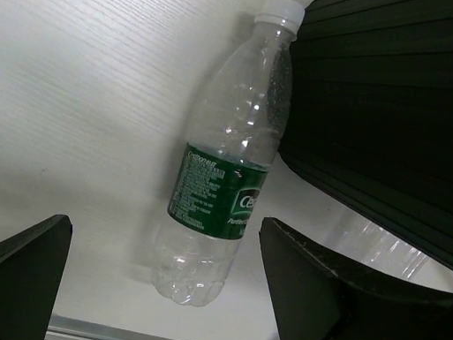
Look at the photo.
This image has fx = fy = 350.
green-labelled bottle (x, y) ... x=223, y=186
